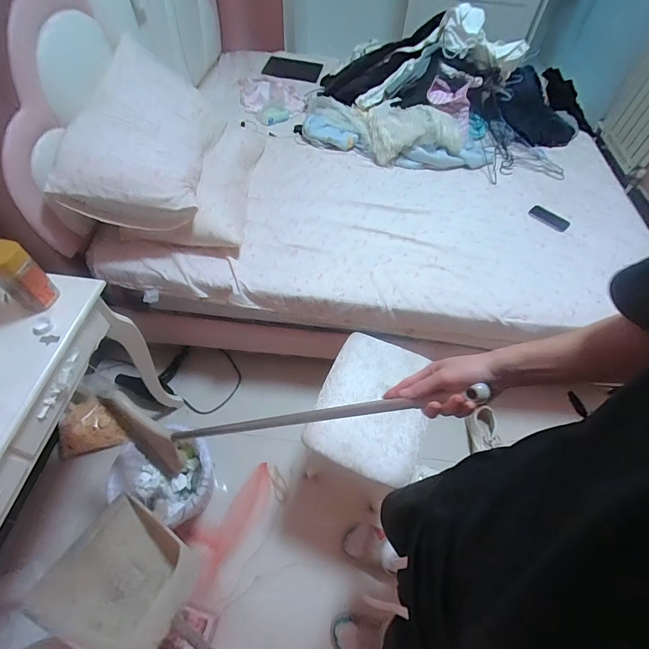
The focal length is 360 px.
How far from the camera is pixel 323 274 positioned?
3.830 ft

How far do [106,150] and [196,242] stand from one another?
349 mm

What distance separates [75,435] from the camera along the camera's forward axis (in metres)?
1.29

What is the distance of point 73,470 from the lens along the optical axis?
128.2 centimetres

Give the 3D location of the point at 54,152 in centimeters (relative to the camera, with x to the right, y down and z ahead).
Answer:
(-72.4, -46.2, 95.7)

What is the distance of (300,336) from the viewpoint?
1.34m

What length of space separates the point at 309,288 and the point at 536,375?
2.584 feet

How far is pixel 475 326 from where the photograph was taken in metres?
1.13

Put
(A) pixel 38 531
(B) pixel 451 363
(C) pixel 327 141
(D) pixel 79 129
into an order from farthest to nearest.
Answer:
(C) pixel 327 141 > (A) pixel 38 531 > (D) pixel 79 129 > (B) pixel 451 363

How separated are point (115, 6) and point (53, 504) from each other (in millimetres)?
1661

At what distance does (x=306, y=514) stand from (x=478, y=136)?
5.904 ft

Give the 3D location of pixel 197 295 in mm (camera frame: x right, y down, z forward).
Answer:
(-413, -95, 1165)

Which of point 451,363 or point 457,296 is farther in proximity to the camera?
point 457,296

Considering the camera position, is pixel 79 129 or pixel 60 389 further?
pixel 79 129

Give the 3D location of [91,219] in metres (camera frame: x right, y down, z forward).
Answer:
(-0.716, -0.321, 1.094)

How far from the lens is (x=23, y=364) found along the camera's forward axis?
70.5cm

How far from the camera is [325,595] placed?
3.755ft

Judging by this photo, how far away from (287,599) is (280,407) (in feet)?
1.93

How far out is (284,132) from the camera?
1.68 m

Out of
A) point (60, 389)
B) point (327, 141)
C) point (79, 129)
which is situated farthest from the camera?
point (327, 141)

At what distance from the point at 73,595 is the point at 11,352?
1.741 feet

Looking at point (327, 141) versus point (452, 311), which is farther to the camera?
point (327, 141)

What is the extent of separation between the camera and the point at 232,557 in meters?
1.10
